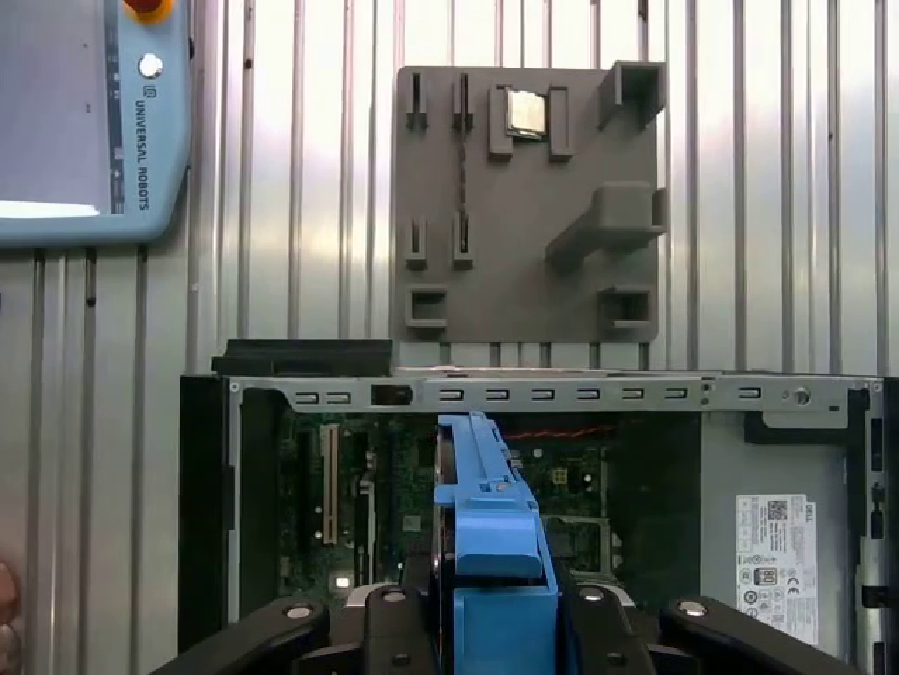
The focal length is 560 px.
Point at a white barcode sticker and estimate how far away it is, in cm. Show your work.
Pixel: (776, 523)
Endpoints: (736, 570), (816, 570)
Size in pixels = 816 - 736 = 80 px
Real size ≈ 4.2 cm
Distance = focal length · real size / size in pixels = 560 · 4.2 / 80 = 29.4 cm
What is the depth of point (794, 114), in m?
0.46
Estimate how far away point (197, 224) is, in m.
0.44
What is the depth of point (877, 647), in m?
0.28
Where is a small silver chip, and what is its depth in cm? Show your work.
Pixel: (526, 120)
Endpoints: (526, 92), (526, 137)
Size in pixels = 137 - 92 = 45 px
Real size ≈ 3.5 cm
Distance = focal length · real size / size in pixels = 560 · 3.5 / 45 = 43.6 cm
